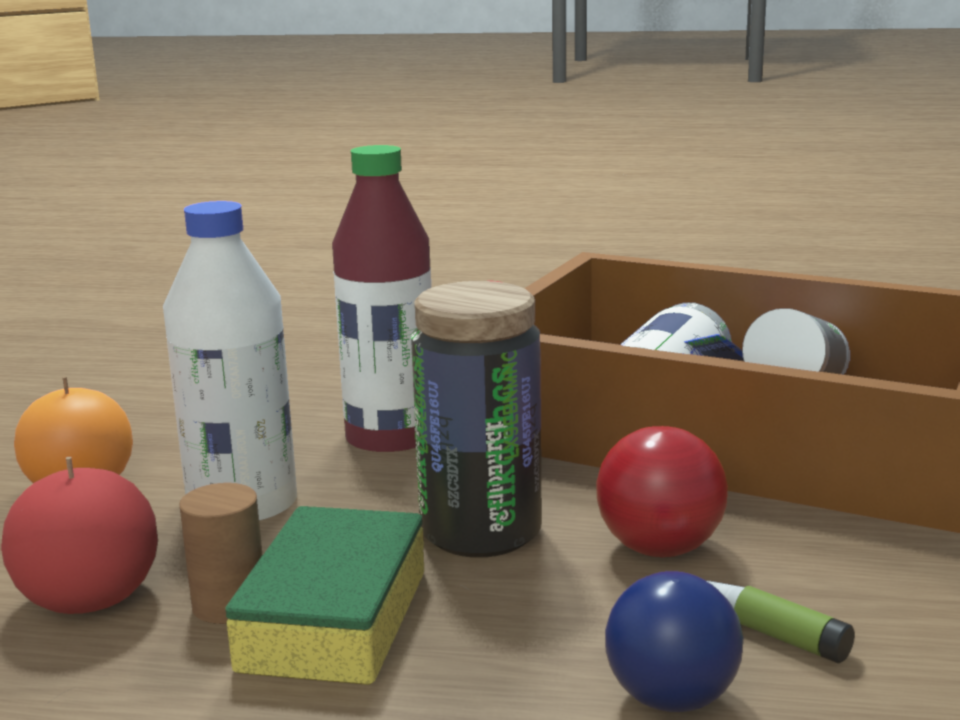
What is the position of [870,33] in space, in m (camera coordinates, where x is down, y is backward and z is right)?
(-0.854, -3.214, 1.021)

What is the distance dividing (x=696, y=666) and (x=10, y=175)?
56.51 inches

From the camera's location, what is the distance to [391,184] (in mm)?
731

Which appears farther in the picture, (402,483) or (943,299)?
(943,299)

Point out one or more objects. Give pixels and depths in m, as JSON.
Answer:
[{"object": "marker", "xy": [790, 622], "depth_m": 0.547}]

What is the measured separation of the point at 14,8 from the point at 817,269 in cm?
168.6

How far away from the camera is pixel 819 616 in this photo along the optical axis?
21.40 inches

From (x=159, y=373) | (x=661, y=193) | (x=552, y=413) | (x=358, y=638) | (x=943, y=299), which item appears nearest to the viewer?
(x=358, y=638)

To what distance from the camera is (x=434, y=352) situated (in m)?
0.601

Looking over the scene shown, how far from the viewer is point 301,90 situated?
242.7 centimetres

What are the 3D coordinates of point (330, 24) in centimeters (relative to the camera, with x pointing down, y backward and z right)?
(-98.5, -360.8, -43.9)

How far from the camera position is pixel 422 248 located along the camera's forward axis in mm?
739

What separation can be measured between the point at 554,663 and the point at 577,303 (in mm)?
389

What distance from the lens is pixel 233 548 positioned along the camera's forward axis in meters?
0.572

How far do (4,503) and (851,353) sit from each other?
0.551 metres

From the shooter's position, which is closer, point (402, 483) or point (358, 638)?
point (358, 638)

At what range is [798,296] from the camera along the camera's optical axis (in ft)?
2.764

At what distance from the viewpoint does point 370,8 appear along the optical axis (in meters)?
3.570
